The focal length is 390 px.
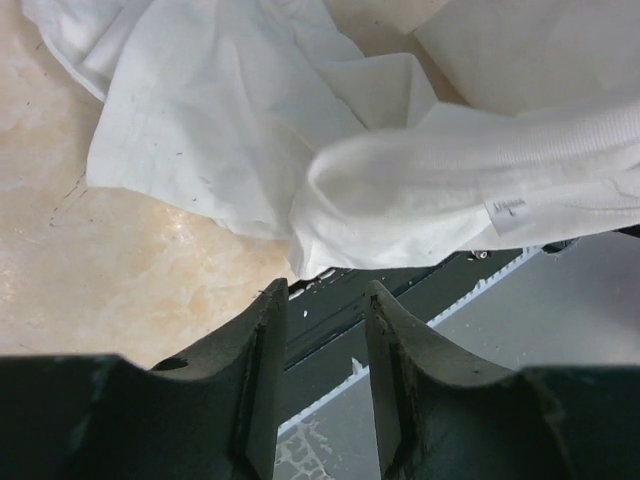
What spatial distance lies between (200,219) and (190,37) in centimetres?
11.8

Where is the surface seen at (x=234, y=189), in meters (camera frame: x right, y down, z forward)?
(-0.061, -0.034, 0.263)

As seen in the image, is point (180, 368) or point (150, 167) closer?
point (180, 368)

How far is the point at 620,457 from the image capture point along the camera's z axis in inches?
1.14

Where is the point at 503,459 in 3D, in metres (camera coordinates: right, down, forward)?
(0.019, 0.023, 0.041)

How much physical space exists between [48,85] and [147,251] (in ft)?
0.366

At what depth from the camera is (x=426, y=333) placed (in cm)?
9.6

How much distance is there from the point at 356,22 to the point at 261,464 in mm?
279

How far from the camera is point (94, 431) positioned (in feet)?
0.108

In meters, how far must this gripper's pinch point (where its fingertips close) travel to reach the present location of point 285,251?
0.167

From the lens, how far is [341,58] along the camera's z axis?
0.847 feet

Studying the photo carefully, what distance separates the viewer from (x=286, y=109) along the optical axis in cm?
21.8

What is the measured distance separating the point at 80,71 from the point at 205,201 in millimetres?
98

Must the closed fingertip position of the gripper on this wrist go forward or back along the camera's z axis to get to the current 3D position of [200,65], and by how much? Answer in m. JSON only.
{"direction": "forward", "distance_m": 0.060}

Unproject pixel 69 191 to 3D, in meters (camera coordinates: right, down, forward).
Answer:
(-0.155, -0.030, 0.234)

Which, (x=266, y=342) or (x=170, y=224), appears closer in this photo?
(x=266, y=342)

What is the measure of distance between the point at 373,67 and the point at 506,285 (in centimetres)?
30.8

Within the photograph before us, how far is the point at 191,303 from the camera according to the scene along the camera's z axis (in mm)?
292

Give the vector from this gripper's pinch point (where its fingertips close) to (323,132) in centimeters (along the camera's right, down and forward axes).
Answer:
(-0.2, -8.2, 7.7)

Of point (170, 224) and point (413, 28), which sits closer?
point (170, 224)

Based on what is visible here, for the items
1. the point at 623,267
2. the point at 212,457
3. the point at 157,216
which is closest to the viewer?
the point at 212,457

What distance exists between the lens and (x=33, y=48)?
0.206 m

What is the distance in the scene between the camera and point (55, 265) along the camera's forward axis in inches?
9.63

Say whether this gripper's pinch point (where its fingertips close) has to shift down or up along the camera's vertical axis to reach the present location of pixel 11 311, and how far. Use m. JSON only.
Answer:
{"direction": "down", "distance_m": 0.025}

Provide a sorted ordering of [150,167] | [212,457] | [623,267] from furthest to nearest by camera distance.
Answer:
1. [623,267]
2. [150,167]
3. [212,457]

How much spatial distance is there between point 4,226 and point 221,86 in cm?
15.2

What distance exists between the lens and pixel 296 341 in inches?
13.54
